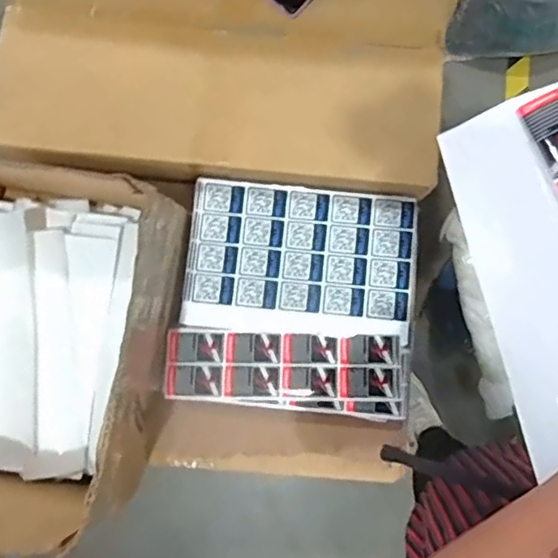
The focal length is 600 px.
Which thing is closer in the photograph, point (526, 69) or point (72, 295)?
point (72, 295)

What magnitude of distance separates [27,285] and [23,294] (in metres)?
0.011

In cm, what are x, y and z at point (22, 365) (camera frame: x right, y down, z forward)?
(-28.4, 8.9, 73.2)

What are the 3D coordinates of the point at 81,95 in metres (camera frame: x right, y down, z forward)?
(-0.240, -0.229, 0.736)

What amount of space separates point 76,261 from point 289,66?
0.348 m

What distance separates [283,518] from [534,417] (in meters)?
0.981

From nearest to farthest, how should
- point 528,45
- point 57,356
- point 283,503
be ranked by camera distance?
1. point 57,356
2. point 528,45
3. point 283,503

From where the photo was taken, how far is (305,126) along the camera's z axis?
2.397ft

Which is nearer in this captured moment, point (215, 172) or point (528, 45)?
point (215, 172)

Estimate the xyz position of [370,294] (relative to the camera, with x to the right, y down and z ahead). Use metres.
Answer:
(0.114, 0.015, 0.743)

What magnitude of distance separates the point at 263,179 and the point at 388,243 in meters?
0.175

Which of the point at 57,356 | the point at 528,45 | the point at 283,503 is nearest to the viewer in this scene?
the point at 57,356

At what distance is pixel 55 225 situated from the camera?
766 millimetres

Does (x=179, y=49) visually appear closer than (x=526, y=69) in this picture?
Yes

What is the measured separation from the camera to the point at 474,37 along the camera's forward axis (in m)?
1.185

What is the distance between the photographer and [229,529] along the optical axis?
1275 mm

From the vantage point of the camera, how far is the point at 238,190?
2.478ft

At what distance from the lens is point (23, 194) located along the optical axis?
2.655 ft

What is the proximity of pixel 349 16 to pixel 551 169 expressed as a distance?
419 mm

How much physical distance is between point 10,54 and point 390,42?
1.513 feet

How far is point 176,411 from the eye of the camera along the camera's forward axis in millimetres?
762

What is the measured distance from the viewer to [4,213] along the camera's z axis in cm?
73.3

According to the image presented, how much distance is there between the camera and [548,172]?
1.306 ft
